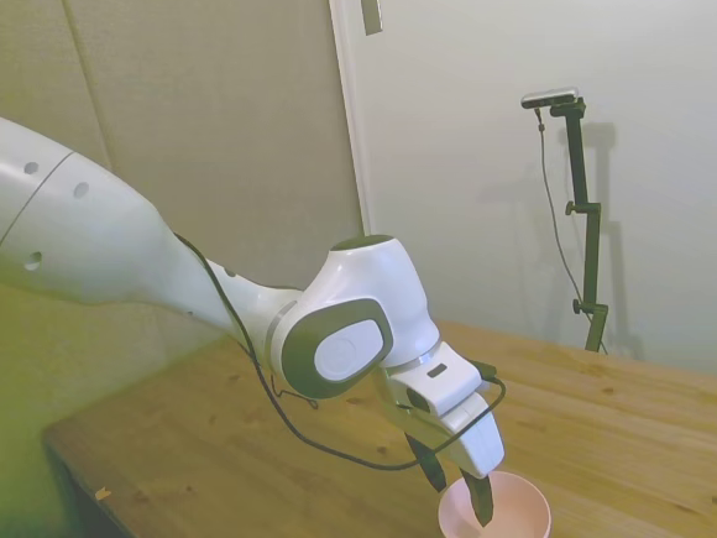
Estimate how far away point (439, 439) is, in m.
0.517
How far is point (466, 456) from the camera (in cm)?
47.9
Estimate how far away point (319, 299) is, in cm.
45.8
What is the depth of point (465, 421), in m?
0.467
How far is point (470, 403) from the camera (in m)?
0.478
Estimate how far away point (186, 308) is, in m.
0.487
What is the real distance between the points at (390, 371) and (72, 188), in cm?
32.3
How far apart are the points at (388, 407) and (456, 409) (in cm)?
15.4
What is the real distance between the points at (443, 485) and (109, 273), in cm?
47.1
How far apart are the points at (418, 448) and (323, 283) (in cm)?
26.9
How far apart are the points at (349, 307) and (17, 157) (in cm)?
27.4
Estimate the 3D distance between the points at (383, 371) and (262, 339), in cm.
12.8
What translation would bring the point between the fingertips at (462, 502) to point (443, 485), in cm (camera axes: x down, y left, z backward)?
-0.4, 2.0, -3.4
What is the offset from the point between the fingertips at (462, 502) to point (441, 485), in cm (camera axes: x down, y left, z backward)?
-0.4, 2.2, -3.3
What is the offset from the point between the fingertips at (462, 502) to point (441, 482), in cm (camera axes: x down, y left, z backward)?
-0.7, 2.2, -3.3
